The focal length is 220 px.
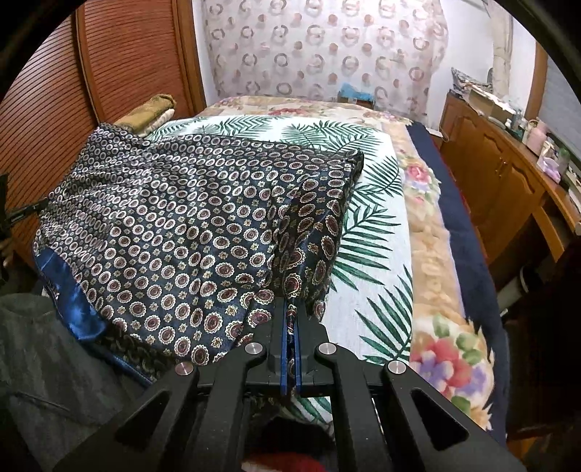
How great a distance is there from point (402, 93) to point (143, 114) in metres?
2.074

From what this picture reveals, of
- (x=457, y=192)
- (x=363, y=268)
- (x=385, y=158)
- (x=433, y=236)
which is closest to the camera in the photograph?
(x=363, y=268)

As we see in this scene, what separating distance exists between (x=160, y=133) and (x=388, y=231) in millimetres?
609

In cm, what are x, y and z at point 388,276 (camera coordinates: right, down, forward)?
(10.2, 2.5, 21.3)

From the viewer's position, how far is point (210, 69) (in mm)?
1780

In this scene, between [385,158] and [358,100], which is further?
[358,100]

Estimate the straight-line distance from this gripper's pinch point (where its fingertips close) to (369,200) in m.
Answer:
0.215

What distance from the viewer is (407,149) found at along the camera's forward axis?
3.151 ft

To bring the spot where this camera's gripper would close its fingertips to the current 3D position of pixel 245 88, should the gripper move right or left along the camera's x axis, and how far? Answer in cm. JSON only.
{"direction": "left", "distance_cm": 42.8}

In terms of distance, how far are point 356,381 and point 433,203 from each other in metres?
0.872

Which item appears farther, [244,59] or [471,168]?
[244,59]

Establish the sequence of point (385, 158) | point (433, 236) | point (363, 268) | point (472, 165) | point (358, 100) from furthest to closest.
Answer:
1. point (358, 100)
2. point (472, 165)
3. point (433, 236)
4. point (385, 158)
5. point (363, 268)

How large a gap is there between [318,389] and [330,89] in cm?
234.5

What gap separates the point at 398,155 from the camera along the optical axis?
2.999ft

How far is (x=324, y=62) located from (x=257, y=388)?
92.45 inches

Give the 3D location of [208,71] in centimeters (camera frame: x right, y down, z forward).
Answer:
(-81.3, -188.9, 177.1)

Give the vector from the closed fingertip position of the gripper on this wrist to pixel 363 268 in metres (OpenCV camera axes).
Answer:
(0.075, -0.019, 0.089)

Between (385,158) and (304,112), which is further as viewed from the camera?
(304,112)

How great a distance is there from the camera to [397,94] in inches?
61.32

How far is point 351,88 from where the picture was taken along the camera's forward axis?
1676 millimetres

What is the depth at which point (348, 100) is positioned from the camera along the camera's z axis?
164.0 centimetres

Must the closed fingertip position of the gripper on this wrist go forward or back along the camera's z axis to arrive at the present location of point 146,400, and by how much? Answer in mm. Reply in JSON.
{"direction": "back", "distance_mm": 77}

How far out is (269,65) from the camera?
1697 millimetres

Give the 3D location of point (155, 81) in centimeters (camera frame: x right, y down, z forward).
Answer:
(-75.1, -97.4, 88.9)

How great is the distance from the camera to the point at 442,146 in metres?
1.574

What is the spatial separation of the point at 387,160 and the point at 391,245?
193 mm

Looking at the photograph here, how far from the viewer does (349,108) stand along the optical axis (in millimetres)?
1300
